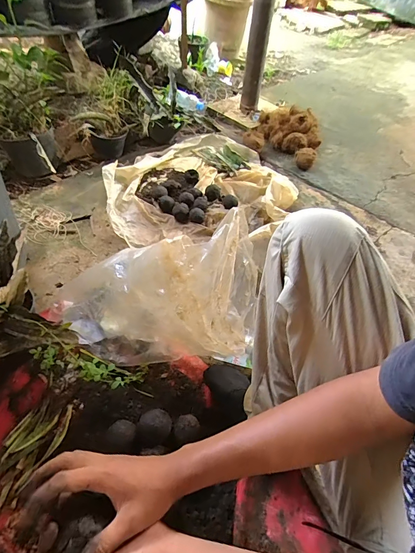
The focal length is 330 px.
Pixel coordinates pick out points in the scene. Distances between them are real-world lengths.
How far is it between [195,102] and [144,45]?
0.518m

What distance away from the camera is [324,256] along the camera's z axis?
394 mm

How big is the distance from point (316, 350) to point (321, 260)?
114 millimetres

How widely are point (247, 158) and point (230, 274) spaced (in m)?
0.930

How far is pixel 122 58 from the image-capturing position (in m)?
1.146

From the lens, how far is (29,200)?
1.056 metres

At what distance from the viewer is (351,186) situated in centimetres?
122.9

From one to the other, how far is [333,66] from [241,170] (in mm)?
1723

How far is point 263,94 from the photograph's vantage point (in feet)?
6.183

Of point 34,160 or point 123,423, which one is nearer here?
point 123,423

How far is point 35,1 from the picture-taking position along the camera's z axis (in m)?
1.176

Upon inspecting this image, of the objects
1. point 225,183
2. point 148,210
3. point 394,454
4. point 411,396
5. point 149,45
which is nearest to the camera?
point 411,396

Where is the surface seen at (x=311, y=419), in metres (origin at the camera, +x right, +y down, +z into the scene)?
(0.109, 0.150, 0.341)

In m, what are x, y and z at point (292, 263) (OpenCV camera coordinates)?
(0.107, -0.016, 0.409)

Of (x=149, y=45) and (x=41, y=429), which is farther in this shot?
(x=149, y=45)

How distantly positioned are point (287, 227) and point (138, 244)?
607 millimetres

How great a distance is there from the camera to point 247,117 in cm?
155.0

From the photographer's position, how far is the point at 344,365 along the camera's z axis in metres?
0.398

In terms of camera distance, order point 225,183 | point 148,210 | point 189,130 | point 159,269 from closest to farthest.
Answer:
point 159,269, point 148,210, point 225,183, point 189,130

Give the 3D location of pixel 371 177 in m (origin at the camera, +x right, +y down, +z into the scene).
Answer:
(0.645, -0.388, 1.279)

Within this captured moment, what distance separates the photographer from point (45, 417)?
0.620m

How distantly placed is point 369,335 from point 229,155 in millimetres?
1072
